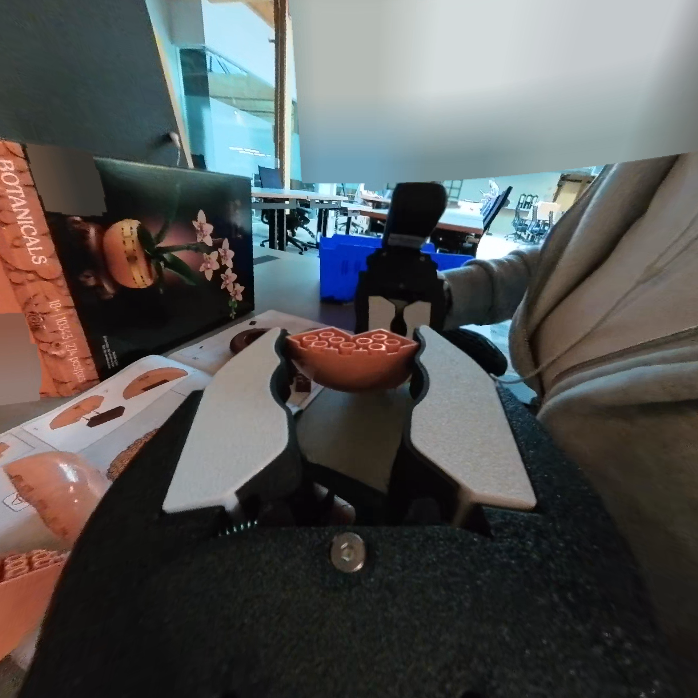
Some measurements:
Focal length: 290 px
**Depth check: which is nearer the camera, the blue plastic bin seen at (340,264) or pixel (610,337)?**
Pixel (610,337).

